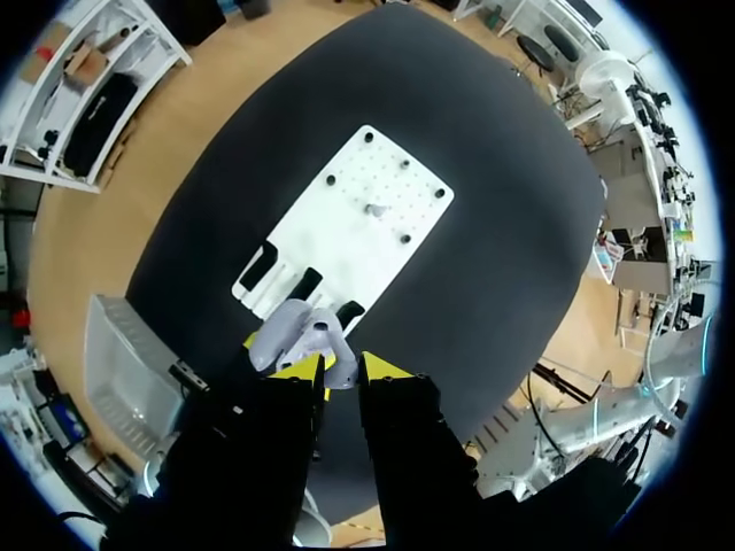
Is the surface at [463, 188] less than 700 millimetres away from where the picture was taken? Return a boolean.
True
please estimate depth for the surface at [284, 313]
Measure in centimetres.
That's 12.3 centimetres.
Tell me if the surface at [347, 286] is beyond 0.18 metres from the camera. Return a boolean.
True
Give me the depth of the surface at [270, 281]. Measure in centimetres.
Its depth is about 30.4 centimetres.
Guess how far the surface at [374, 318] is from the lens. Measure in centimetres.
The camera is 31.6 centimetres from the surface at [374, 318].
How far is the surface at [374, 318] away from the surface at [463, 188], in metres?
Roughly 0.223 metres.
